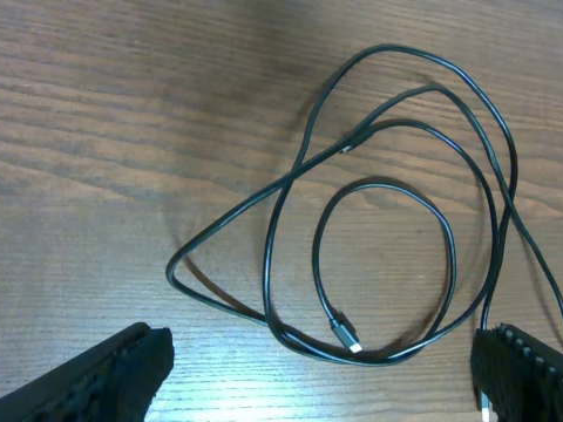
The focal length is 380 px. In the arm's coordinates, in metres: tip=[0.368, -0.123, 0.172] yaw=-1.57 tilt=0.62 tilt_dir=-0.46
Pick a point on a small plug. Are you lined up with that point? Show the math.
Small plug: pixel (341, 327)
Where the gripper would land if lowered straight down: (245, 280)
Gap right in the picture ≈ 0.070 m
Gap up in the picture ≈ -0.034 m
Picture right, in the arm's axes = (cos(yaw), sin(yaw)) = (cos(-1.57), sin(-1.57)) = (0.001, -1.000)
Picture up, in the arm's axes = (-sin(yaw), cos(yaw)) = (1.000, 0.001)
Move = gap right × picture right + gap up × picture up = 0.070 × (0.001, -1.000) + (-0.034) × (1.000, 0.001) = (-0.034, -0.070) m
New position = tip + move = (0.368, -0.123) + (-0.034, -0.070) = (0.334, -0.193) m
Length of the move = √((-0.034)² + (-0.070)²) = 0.078 m
Lined up (within 0.02 m)? 0.078 ≥ 0.02, so no
